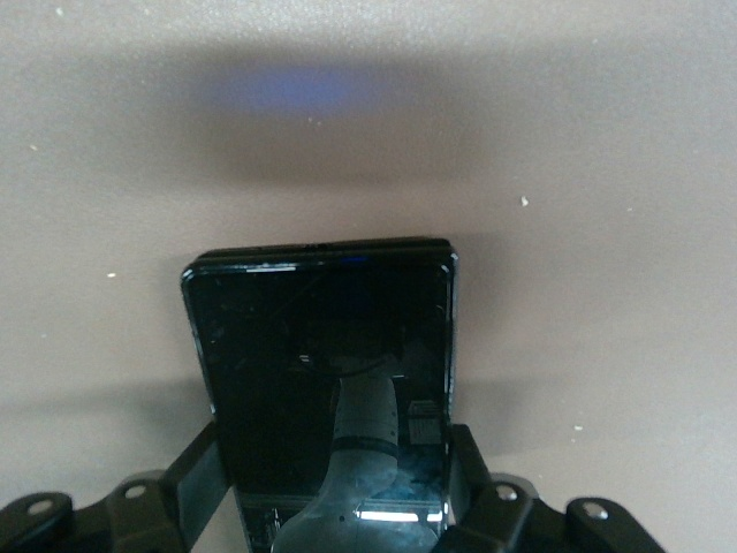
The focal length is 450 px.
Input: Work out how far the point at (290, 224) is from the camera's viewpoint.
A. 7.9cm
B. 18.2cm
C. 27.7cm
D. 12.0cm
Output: D
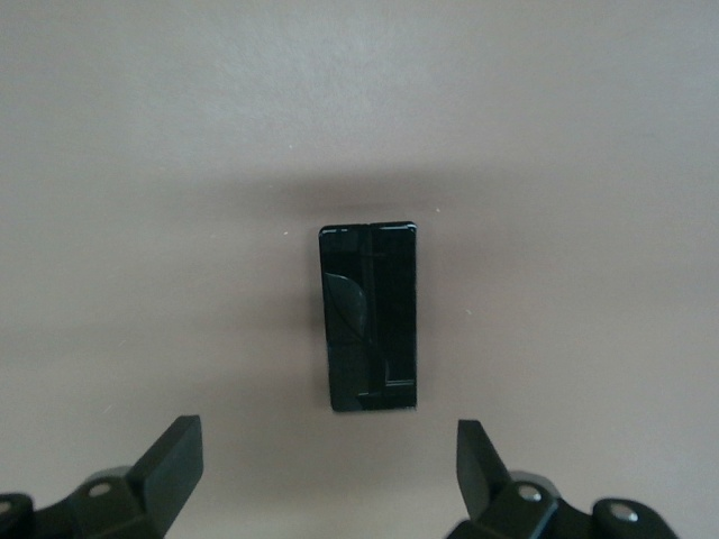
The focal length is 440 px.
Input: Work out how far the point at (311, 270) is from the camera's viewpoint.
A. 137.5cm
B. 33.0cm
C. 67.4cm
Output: B
